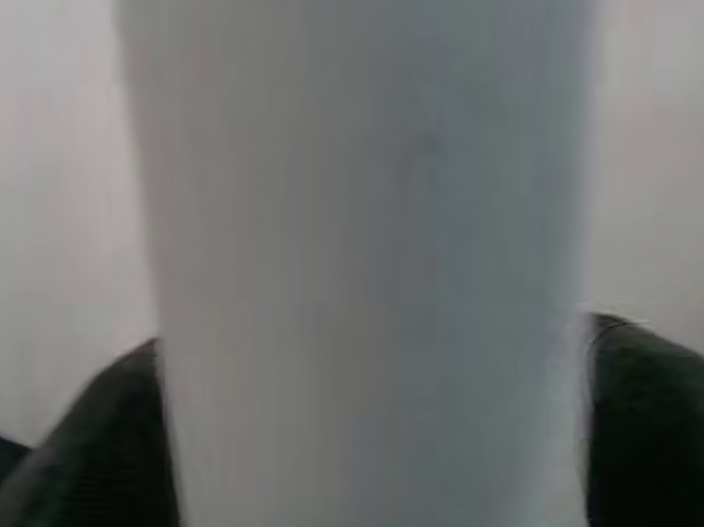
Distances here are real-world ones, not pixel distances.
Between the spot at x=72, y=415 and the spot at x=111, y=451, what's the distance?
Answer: In the real scene, the spot at x=72, y=415 and the spot at x=111, y=451 are separated by 0.9 centimetres, point to point.
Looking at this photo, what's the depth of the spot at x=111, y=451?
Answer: The range from the camera to the spot at x=111, y=451 is 6.9 centimetres.
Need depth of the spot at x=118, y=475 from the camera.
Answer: The z-distance from the camera to the spot at x=118, y=475 is 6.8 centimetres.
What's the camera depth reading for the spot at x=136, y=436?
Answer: The spot at x=136, y=436 lies at roughly 7.2 centimetres from the camera.
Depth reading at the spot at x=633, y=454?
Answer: The z-distance from the camera to the spot at x=633, y=454 is 7.3 centimetres.
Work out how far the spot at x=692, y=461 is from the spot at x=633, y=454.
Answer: The real-world distance between the spot at x=692, y=461 and the spot at x=633, y=454 is approximately 0.6 centimetres.
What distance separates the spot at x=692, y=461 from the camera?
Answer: In this image, the depth of the spot at x=692, y=461 is roughly 6.8 centimetres.
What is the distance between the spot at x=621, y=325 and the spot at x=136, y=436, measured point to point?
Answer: The actual distance between the spot at x=621, y=325 and the spot at x=136, y=436 is close to 5.8 centimetres.
